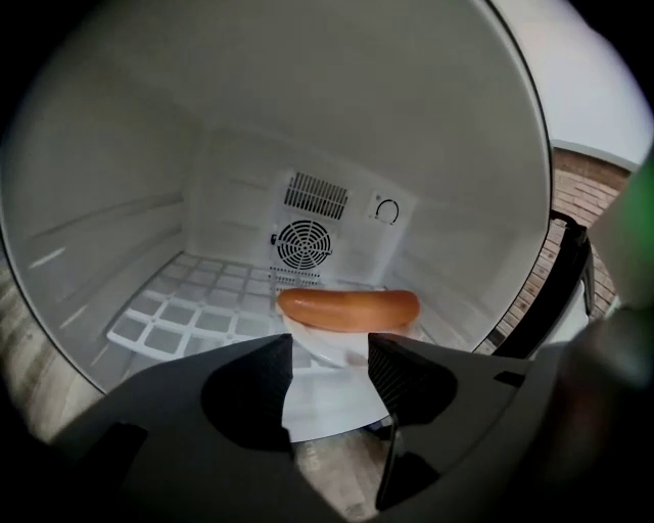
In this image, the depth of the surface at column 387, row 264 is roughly 11.8 inches.
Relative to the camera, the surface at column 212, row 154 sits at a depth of 5.9 inches.
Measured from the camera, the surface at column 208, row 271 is 6.8 inches away.
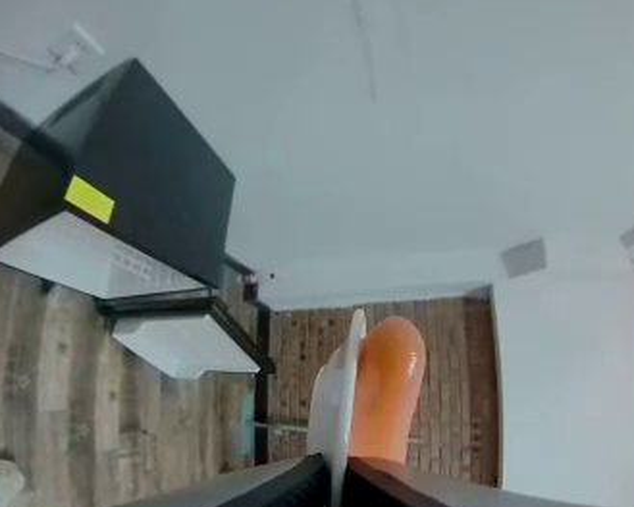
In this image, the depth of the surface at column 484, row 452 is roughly 46.5 inches.
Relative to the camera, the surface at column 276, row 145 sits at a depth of 30.0 inches.
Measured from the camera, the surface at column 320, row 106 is 25.7 inches away.
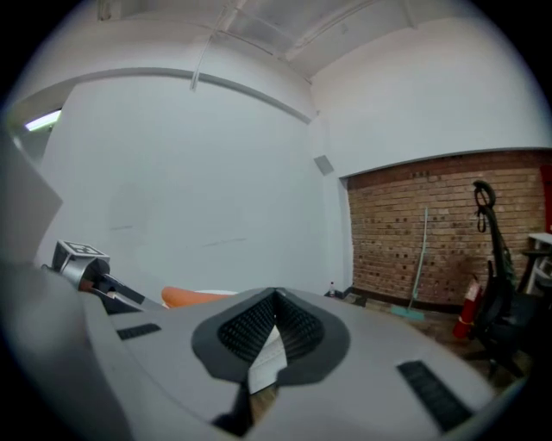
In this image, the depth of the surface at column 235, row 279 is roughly 29.7 inches.
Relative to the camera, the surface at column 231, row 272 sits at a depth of 29.2 inches.
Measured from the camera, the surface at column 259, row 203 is 34.8 inches away.
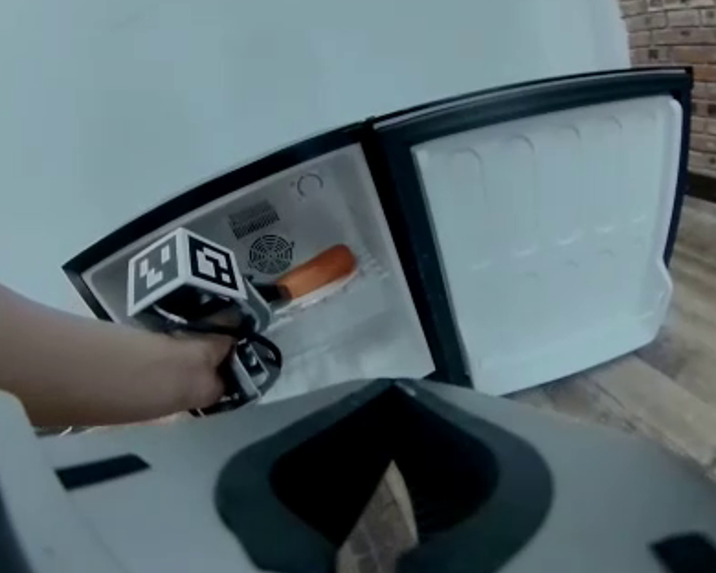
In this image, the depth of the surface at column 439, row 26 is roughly 19.7 inches.
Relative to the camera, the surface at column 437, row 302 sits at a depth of 13.4 inches.
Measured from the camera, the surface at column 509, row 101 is 7.7 inches away.
